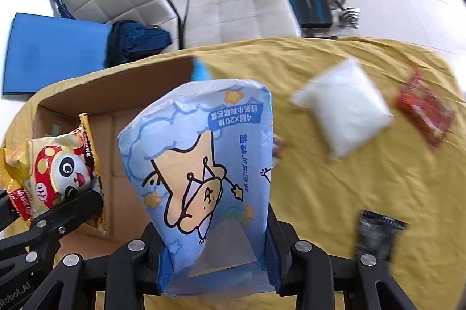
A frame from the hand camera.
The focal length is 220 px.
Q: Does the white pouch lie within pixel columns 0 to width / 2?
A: no
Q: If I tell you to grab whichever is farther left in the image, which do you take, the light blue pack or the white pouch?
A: the light blue pack
